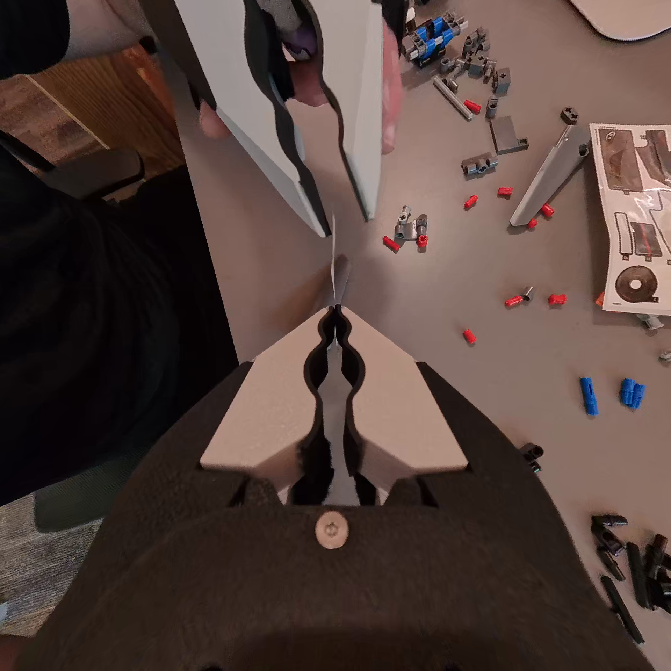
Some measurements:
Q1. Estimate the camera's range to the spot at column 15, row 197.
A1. 9.1 in or so.

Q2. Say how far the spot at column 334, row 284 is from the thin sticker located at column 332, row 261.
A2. roughly 0.9 in

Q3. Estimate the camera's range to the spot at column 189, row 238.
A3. It's about 16.9 in away.

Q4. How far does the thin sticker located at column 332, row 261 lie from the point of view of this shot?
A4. The camera is 9.5 in from the thin sticker located at column 332, row 261.

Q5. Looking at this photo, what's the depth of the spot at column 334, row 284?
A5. 9.2 in or so.

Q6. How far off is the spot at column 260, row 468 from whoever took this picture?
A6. I'd estimate 2.5 in.

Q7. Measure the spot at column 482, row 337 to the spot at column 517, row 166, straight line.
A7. About 5.8 in.

